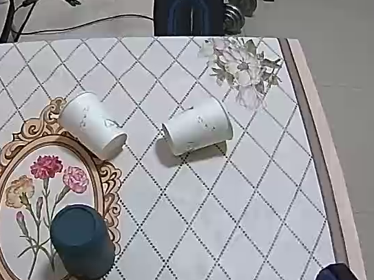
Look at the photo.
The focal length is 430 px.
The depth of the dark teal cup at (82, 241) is 18 inches.
